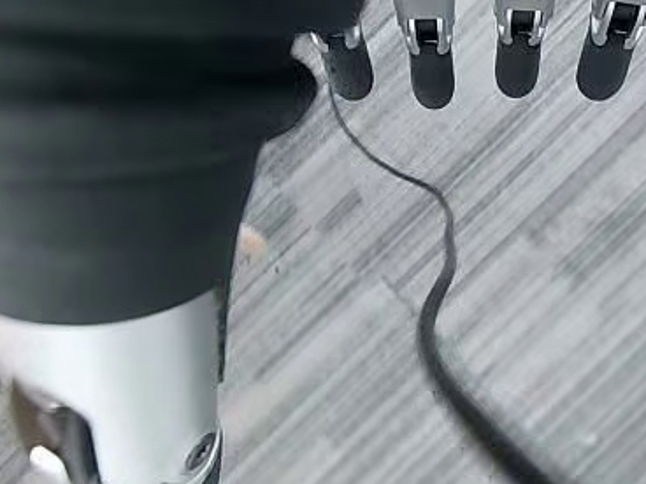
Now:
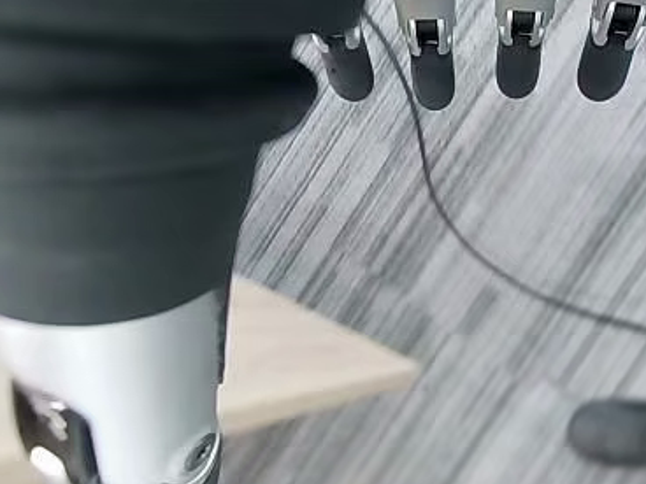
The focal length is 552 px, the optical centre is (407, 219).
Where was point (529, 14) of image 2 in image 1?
on the gripper
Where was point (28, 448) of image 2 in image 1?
on the gripper
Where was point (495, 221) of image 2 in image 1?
[374, 137]
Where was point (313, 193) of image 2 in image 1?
hidden
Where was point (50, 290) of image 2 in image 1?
on the gripper
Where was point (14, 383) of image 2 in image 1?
on the gripper
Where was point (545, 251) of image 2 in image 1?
[408, 171]
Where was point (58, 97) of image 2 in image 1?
on the gripper
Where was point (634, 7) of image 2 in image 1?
on the gripper
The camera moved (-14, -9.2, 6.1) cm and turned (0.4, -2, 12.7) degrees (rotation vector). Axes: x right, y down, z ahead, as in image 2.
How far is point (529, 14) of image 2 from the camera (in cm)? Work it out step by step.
Match in image 1: it moves with the camera, so can't triangulate
Depth by eye: about 15.6 cm
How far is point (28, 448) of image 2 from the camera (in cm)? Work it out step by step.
Match in image 1: it moves with the camera, so can't triangulate
Depth by eye: about 7.8 cm
